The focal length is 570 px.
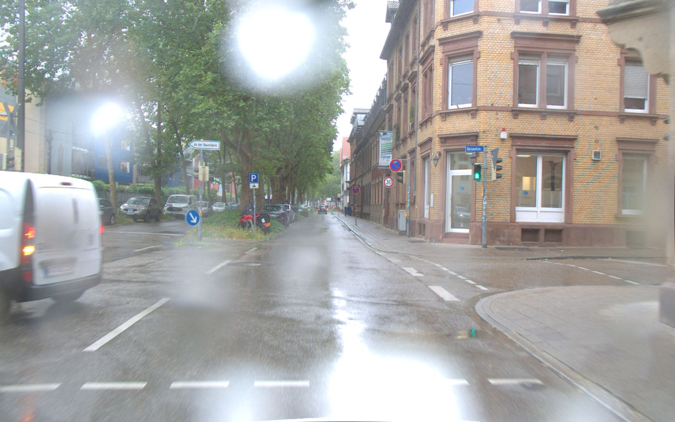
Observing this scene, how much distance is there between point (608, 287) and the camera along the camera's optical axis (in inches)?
420

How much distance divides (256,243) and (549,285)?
14.5 m

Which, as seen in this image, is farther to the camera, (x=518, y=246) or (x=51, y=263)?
(x=518, y=246)

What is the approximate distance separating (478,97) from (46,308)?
56.6 ft

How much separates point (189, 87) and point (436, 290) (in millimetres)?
20699

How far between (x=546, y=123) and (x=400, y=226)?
9.56 m

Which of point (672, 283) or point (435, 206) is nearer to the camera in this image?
point (672, 283)

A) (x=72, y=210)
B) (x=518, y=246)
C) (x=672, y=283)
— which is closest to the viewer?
(x=672, y=283)

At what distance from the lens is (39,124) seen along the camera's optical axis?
2209 inches

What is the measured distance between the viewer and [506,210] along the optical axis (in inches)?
827

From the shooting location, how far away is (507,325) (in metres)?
7.34

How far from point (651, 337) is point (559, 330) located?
995 millimetres

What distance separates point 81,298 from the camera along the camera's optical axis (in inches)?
305

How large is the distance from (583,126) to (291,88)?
14.5 metres

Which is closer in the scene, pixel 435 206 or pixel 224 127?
pixel 435 206

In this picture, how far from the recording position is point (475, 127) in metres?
21.2

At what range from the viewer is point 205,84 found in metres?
26.2

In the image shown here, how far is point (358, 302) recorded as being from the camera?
28.6 feet

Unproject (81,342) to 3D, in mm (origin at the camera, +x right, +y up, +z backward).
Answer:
(-3336, -1639, -7247)

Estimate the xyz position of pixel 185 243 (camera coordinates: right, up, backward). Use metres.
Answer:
(-5.96, -1.28, -21.47)

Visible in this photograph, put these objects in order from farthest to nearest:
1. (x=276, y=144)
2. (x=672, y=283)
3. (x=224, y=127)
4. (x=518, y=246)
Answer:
1. (x=276, y=144)
2. (x=224, y=127)
3. (x=518, y=246)
4. (x=672, y=283)

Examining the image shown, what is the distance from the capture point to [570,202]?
69.9 ft

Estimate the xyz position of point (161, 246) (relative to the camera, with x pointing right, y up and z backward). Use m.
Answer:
(-6.42, -1.31, -20.13)
